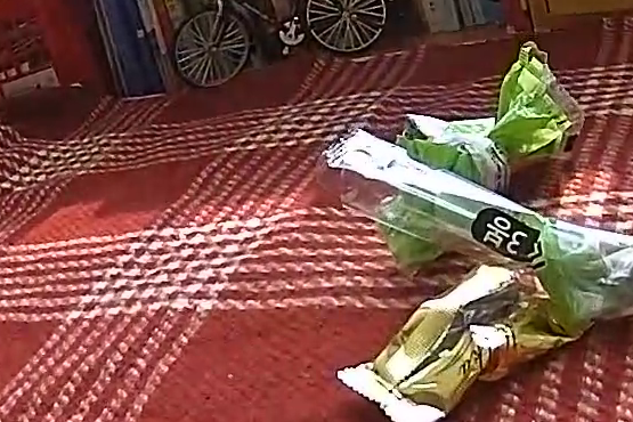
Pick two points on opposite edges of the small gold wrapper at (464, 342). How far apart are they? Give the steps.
Actual size ~ 6.7 cm
Edges: (373, 402), (541, 292)
Apparent size = sqrt((541 - 373)**2 + (402 - 292)**2) = 201 px
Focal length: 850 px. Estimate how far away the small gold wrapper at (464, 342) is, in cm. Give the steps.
Distance from the camera = focal length * actual size / apparent size = 850 * 6.7 / 201 = 28.3 cm
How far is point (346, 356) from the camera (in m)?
0.306
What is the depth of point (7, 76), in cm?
69.2
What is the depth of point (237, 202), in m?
0.435
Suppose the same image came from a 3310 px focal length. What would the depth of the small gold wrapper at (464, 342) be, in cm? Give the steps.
Distance from the camera = focal length * actual size / apparent size = 3310 * 6.7 / 201 = 110.3 cm
